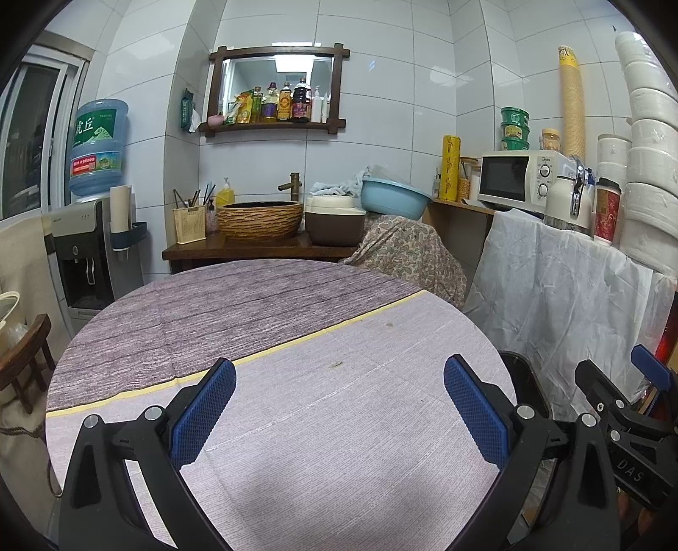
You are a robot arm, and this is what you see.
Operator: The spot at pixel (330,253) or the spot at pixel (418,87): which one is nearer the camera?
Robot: the spot at pixel (330,253)
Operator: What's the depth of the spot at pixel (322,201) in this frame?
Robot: 91.5 cm
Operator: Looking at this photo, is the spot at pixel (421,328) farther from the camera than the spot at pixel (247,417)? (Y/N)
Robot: Y
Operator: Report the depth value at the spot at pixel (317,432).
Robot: 23.7 cm
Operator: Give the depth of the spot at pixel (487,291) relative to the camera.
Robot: 83.5 cm
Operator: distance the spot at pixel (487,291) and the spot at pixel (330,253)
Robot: 60.1 cm
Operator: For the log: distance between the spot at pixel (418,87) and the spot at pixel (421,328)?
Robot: 145.6 cm
